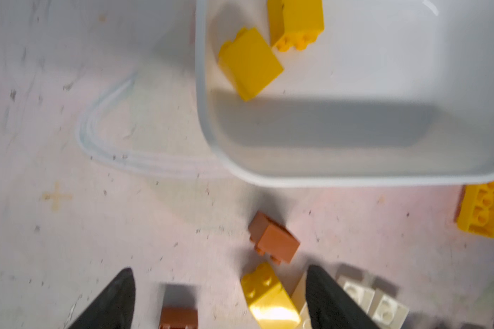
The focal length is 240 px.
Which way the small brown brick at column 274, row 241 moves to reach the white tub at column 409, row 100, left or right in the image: right.
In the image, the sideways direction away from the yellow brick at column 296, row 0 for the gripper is left.
